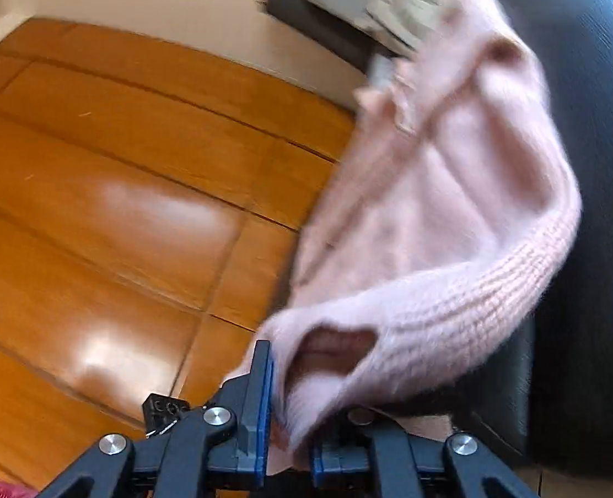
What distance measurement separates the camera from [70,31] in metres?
1.187

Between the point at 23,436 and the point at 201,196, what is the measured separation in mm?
972

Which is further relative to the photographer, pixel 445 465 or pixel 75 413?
pixel 75 413

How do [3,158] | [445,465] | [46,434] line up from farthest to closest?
1. [3,158]
2. [46,434]
3. [445,465]

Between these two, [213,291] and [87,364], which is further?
[213,291]

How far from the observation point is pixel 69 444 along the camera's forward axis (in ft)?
2.170

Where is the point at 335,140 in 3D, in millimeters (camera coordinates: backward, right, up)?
(-1398, 128, 462)

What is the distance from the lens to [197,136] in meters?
1.180

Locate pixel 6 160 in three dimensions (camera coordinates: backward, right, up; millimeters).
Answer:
(-871, -1108, 344)

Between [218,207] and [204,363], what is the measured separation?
1.657 ft

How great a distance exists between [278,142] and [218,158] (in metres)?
0.252

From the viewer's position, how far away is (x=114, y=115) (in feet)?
3.593

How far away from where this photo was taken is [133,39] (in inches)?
50.36

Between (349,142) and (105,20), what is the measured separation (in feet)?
4.609

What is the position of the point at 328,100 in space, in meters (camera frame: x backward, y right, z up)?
(-1.482, 0.107, 0.690)

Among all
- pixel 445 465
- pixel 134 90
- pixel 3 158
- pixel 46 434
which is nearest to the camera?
pixel 445 465

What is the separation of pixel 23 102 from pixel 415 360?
1.640 metres

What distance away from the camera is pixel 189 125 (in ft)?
3.896

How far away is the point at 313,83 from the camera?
141.7 centimetres

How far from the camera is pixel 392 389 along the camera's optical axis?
0.084m

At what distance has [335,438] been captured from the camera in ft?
0.258

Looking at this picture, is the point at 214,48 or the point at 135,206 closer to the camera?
the point at 135,206

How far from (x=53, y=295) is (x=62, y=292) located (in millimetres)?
30
